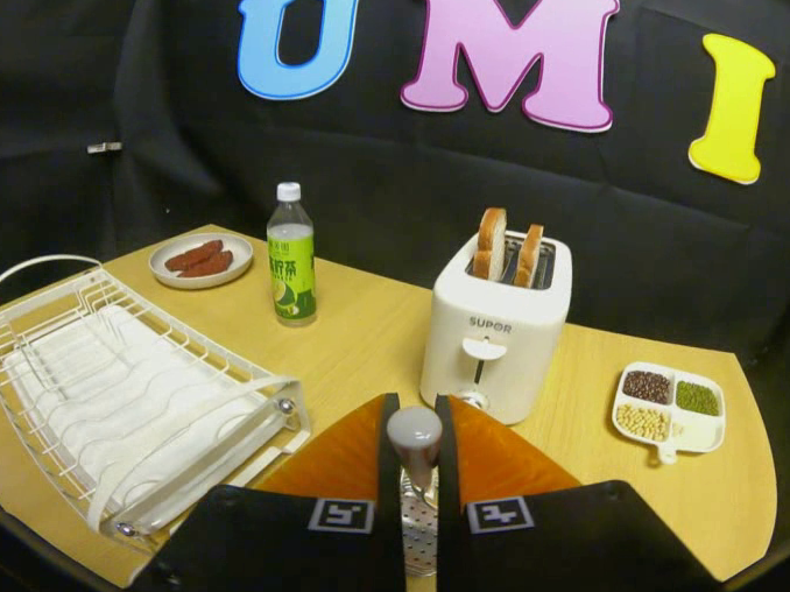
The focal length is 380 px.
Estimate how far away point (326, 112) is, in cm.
63.9
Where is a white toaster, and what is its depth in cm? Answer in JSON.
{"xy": [498, 321], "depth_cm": 29.8}
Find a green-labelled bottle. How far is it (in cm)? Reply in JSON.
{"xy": [290, 227], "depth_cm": 43.9}
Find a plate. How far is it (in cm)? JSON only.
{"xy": [182, 245], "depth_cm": 63.4}
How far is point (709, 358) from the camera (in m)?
0.440
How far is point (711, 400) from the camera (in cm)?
33.5
